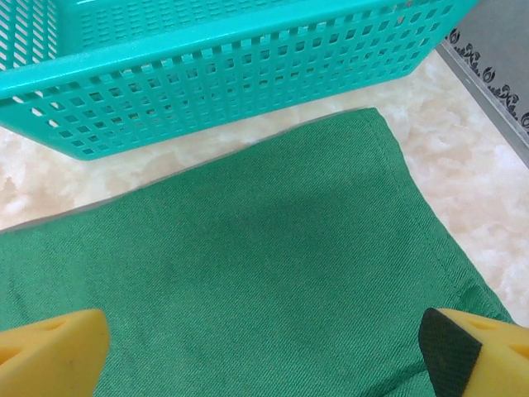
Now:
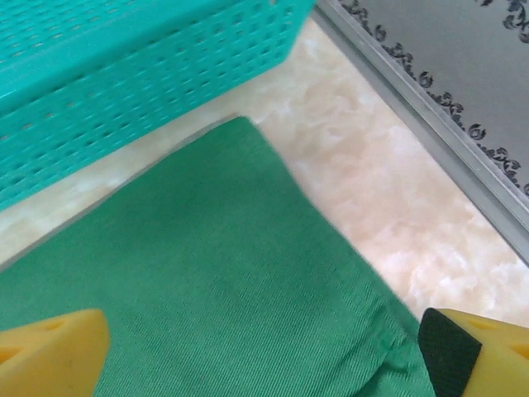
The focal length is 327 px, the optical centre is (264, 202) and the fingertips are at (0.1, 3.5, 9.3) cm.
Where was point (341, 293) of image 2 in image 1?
[435, 270]
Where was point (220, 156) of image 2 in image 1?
[345, 134]
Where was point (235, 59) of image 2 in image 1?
[365, 63]
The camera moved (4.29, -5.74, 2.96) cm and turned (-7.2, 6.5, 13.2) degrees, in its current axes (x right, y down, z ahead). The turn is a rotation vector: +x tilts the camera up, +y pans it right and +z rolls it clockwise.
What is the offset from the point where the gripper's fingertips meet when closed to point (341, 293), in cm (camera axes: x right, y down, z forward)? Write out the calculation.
In image 1: (435, 270)
Lens distortion: small
Corrected for the turn = (435, 270) rotated by (7.2, -6.5, -13.2) degrees = (395, 192)
Parallax in y = 192 - 293 = -101 px
Pixels from centre = 192 - 202 = -10 px
Depth = (focal length × move down - pixels from centre × move ahead) / parallax = (327 × (-5.74) - (-10) × 2.96) / (-101) = (-1876.98 - (-29.6)) / (-101) = -1847.38 / (-101) = 18.3 cm
Right of the camera = (x - centre x) × depth / focal length = (341 - 264) × 18.3 / 327 = 4.3 cm
Down from the camera = (y - centre y) × depth / focal length = (293 - 202) × 18.3 / 327 = 5.1 cm
Offset = (right, down, depth) - fingertips = (4.3, 5.1, 18.3) - (0.1, 3.5, 9.3) = (4.2, 1.6, 9.0) cm
Between the fingers? no
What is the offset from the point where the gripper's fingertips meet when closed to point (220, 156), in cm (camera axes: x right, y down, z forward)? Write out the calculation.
In image 1: (345, 134)
Lens distortion: small
Corrected for the turn = (345, 134) rotated by (7.2, -6.5, -13.2) degrees = (286, 79)
Parallax in y = 79 - 156 = -77 px
Pixels from centre = 79 - 202 = -123 px
Depth = (focal length × move down - pixels from centre × move ahead) / parallax = (327 × (-5.74) - (-123) × 2.96) / (-77) = (-1876.98 - (-364.08)) / (-77) = -1512.9 / (-77) = 19.6 cm
Right of the camera = (x - centre x) × depth / focal length = (220 - 264) × 19.6 / 327 = -2.6 cm
Down from the camera = (y - centre y) × depth / focal length = (156 - 202) × 19.6 / 327 = -2.8 cm
Offset = (right, down, depth) - fingertips = (-2.6, -2.8, 19.6) - (0.1, 3.5, 9.3) = (-2.7, -6.3, 10.3) cm
Between the fingers? no
